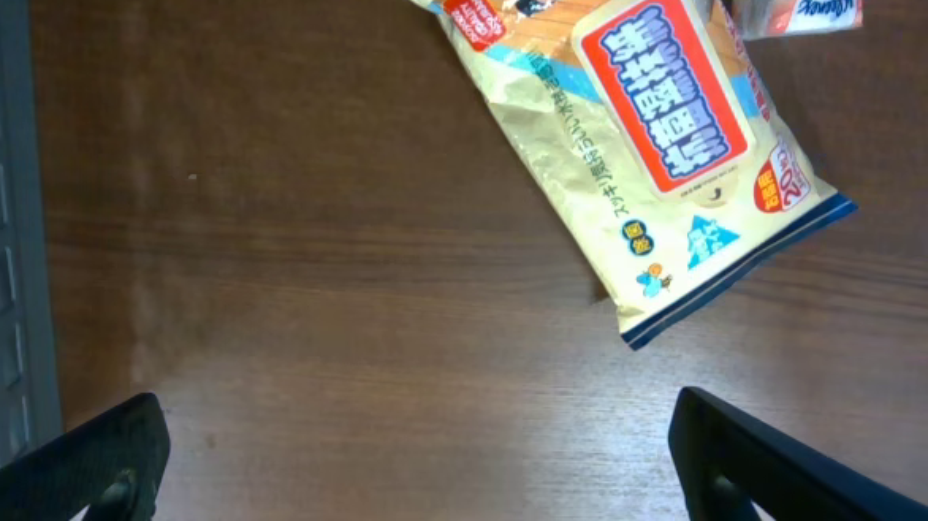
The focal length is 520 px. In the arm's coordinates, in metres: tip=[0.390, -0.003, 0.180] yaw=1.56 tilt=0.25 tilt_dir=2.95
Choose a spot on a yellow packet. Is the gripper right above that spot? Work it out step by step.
Yellow packet: pixel (591, 32)
Spot straight below the gripper: (405, 226)
Error right in the picture ≈ 0.083 m
Error up in the picture ≈ 0.097 m
Picture right, in the arm's axes = (cos(yaw), sin(yaw)) = (cos(1.56), sin(1.56)) = (0.011, 1.000)
Picture up, in the arm's axes = (-sin(yaw), cos(yaw)) = (-1.000, 0.011)
Move = error right × picture right + error up × picture up = 0.083 × (0.011, 1.000) + 0.097 × (-1.000, 0.011) = (-0.096, 0.084) m
New position = tip + move = (0.390, -0.003) + (-0.096, 0.084) = (0.294, 0.081) m
Distance to move = √((-0.096)² + 0.084²) = 0.128 m
Lined up (within 0.02 m)? 0.128 ≥ 0.02, so no
